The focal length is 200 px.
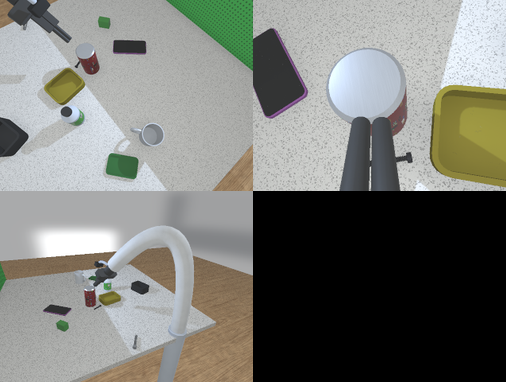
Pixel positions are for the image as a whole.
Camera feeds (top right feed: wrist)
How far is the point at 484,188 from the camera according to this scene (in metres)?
0.230

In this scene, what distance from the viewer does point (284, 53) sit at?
0.315 metres

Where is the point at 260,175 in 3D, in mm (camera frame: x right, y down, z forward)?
(-164, 109, 270)

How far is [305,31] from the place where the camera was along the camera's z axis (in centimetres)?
33.2

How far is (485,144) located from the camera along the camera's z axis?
0.241 metres

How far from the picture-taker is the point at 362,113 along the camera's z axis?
149 mm

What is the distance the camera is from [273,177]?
0.874 ft

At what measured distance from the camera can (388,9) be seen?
12.66 inches

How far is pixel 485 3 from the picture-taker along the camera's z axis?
0.300 metres

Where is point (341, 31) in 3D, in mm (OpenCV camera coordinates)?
(-63, -105, 322)

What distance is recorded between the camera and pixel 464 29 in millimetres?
293

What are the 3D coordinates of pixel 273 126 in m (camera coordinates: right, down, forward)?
(-0.156, 0.045, 0.289)
